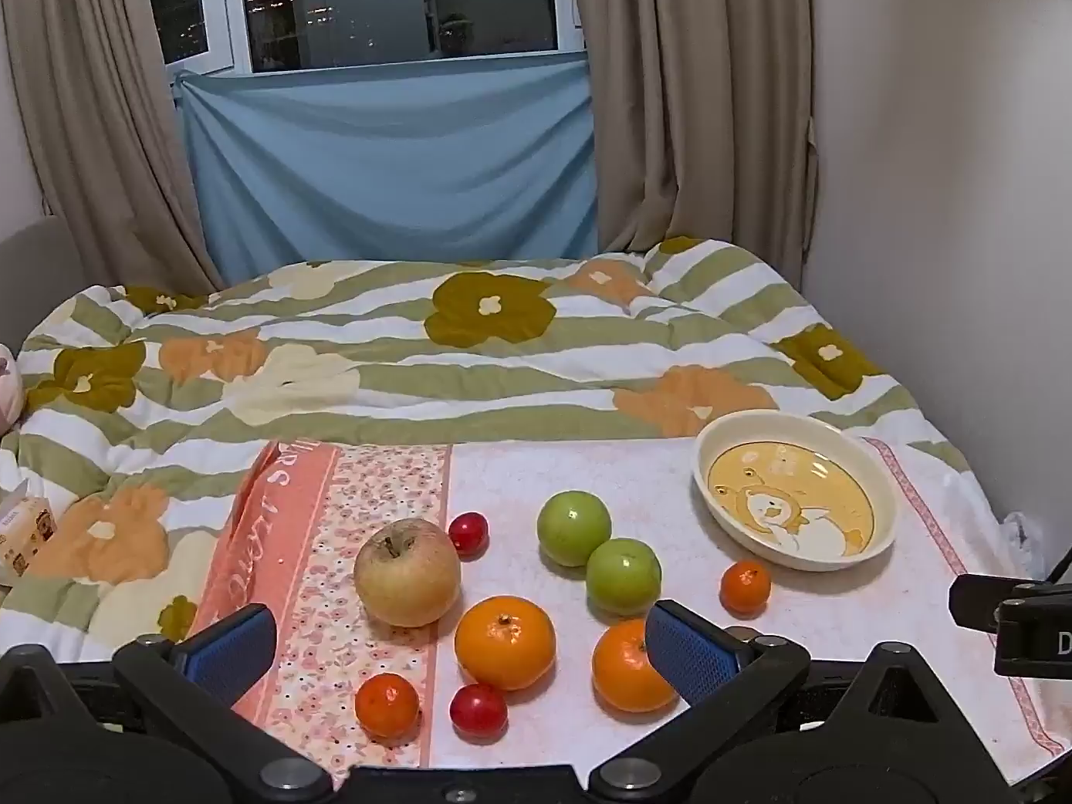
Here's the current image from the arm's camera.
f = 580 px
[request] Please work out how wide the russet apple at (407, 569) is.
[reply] 2.8 in
